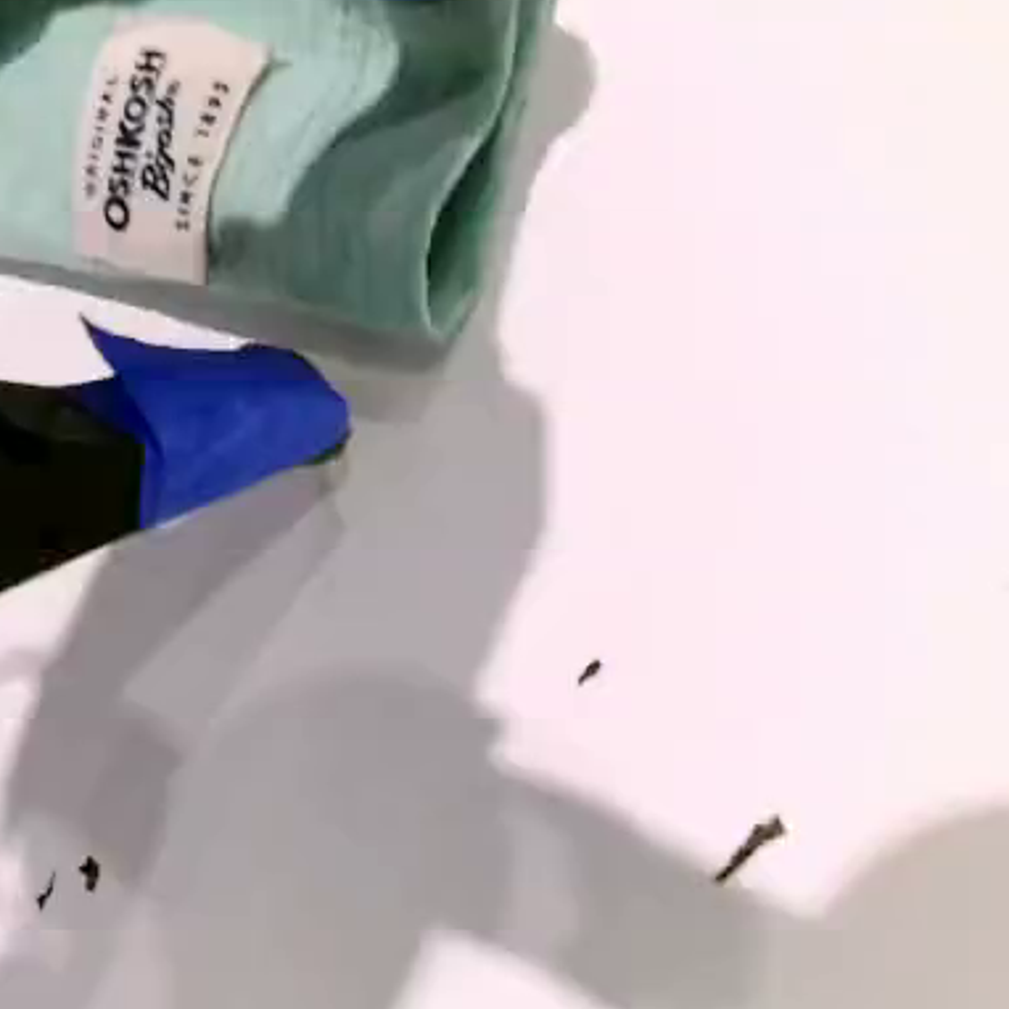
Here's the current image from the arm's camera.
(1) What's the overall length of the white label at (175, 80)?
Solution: 2.7 cm
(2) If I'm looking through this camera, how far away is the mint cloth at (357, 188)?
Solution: 10.3 cm
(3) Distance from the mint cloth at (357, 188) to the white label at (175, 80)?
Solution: 2.2 cm
